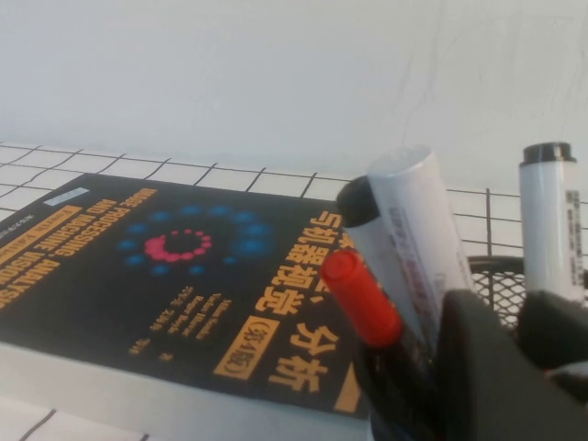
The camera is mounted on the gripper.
the point at [402, 130] depth from viewpoint - 45.2 cm
range the fat white marker near [409, 221] to the point at [215, 415] - 13.6 cm
measured depth of the point at [203, 240] - 32.2 cm
measured depth of the fat white marker near [409, 221] - 11.6 cm
distance camera to the point at [375, 105] - 45.0 cm
3D distance between the red-capped pen near [361, 296] and the point at [402, 130] - 36.2 cm
far object the point at [215, 415] vs the red-capped pen near [361, 296] - the point at [215, 415]
